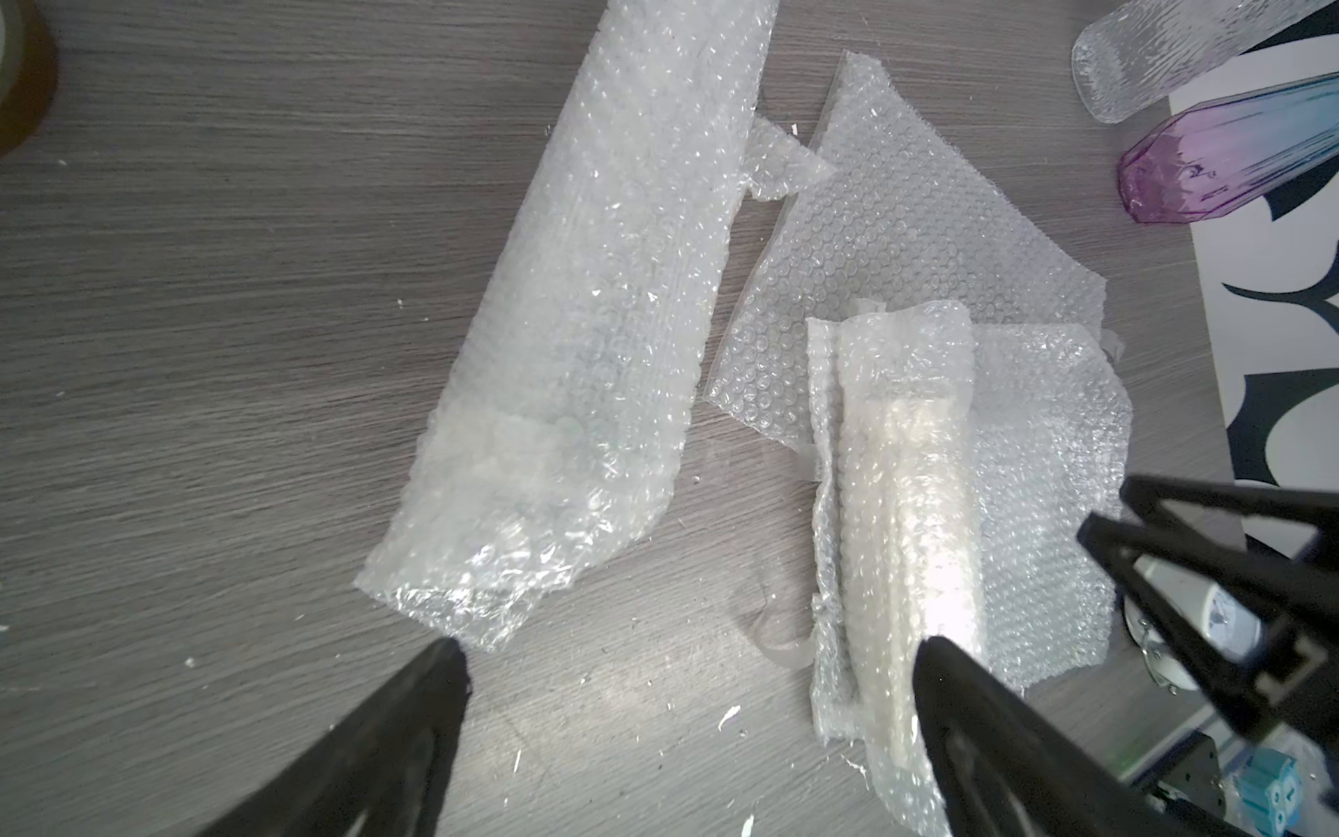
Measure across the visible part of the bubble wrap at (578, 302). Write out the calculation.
Physical size ≈ 8.6 cm
Edge pixels: (495, 266), (701, 356)
Size in the image = √((701 − 495)² + (356 − 266)²) = 225 px
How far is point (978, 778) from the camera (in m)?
0.08
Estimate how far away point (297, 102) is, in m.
0.20
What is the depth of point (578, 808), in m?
0.23
